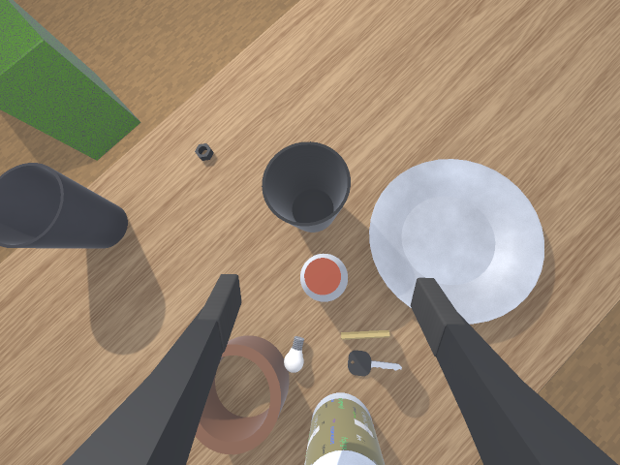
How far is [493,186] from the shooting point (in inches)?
12.08

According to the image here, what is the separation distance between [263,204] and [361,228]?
12.8 centimetres

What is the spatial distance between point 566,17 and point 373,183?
13.76 inches

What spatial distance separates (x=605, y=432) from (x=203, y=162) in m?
1.70

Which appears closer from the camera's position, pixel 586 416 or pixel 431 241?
pixel 431 241

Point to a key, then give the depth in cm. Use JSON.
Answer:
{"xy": [366, 363], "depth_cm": 29.3}

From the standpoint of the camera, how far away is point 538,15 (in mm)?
363

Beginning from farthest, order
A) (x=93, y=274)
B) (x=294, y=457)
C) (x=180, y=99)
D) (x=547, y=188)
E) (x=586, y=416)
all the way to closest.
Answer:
(x=180, y=99), (x=586, y=416), (x=93, y=274), (x=547, y=188), (x=294, y=457)

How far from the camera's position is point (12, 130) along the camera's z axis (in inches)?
61.42

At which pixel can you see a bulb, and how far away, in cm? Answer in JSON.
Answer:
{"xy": [294, 356], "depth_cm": 28.7}

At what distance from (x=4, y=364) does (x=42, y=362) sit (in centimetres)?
5.1

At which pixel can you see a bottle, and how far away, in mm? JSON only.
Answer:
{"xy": [324, 277], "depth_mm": 216}

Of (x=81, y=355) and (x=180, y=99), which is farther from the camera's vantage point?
(x=180, y=99)

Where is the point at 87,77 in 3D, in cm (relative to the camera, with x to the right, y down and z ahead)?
(-97.4, -68.1, 116.5)

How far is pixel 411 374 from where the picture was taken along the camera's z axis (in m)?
0.29

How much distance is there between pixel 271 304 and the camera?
1.043 ft

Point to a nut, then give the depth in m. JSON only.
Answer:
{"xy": [201, 149], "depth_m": 0.362}

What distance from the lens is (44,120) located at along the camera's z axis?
1165 mm

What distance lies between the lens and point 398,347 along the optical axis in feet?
0.97

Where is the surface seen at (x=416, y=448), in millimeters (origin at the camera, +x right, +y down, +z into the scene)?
(110, 224, 277)

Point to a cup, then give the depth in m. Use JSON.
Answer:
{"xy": [306, 185], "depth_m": 0.327}

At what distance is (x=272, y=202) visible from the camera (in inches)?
10.22

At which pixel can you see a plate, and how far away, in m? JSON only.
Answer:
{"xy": [458, 237], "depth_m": 0.310}
